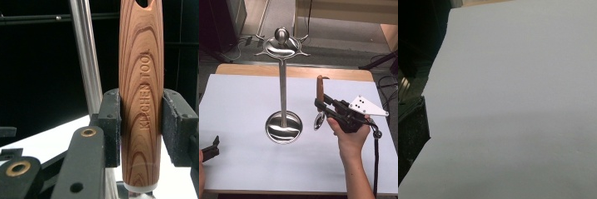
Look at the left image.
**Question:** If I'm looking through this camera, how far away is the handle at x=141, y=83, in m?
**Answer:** 0.089 m.

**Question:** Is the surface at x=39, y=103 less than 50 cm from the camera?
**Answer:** No.

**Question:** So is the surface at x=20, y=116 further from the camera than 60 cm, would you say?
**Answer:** Yes.

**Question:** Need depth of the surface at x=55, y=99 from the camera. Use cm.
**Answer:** 128.7 cm.

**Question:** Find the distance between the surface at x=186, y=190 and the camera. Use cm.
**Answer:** 29.4 cm.

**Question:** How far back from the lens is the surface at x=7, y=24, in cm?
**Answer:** 99.9 cm.

